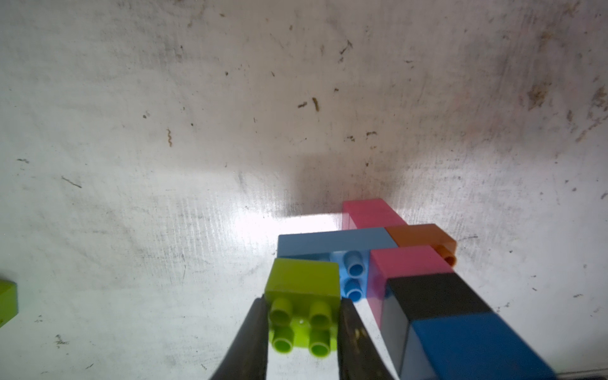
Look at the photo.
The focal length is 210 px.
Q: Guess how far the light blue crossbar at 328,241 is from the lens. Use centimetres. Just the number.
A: 11.9
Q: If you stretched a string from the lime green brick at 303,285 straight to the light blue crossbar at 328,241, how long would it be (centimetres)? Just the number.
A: 3.5
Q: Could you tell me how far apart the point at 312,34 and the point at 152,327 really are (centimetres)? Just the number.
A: 25.4
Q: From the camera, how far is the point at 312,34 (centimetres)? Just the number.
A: 12.4
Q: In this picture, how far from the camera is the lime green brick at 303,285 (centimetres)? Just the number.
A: 8.9
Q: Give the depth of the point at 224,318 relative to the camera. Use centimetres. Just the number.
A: 19.1
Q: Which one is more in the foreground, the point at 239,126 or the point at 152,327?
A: point at 239,126
